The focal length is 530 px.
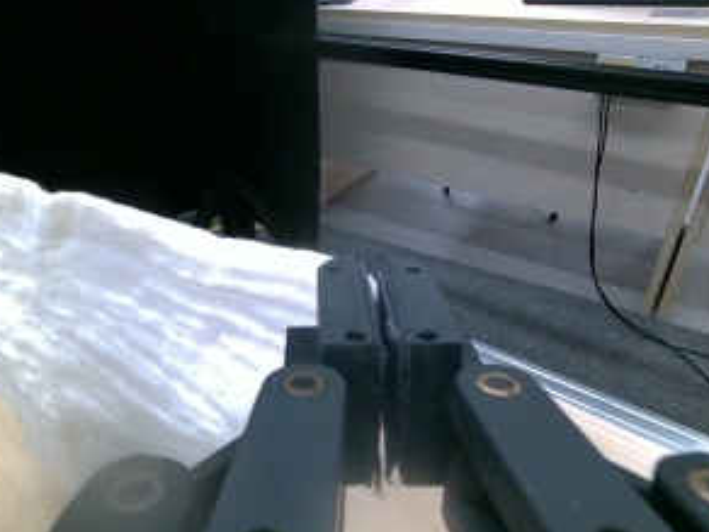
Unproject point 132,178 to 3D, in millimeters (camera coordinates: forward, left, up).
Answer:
(1198, 518, 204)

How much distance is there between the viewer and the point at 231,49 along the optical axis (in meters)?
1.27

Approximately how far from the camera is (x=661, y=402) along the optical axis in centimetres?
123.5

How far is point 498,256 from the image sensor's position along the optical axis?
1.71m

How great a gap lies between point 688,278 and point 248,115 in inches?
51.95

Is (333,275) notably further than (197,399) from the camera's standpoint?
No

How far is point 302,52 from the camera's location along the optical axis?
1.20m

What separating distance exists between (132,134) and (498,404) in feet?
4.13

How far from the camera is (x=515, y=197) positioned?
59.07 inches

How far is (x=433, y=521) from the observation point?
0.37 meters

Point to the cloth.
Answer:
(100, 329)

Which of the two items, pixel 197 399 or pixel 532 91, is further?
pixel 532 91

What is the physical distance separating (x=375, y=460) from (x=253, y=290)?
3.61 inches

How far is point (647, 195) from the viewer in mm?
1304

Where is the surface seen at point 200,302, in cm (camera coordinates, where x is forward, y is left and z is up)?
(16.8, 5.0, -1.2)

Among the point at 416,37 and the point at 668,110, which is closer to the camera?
the point at 668,110

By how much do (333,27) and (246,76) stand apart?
12.60 inches

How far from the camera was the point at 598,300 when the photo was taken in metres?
1.51
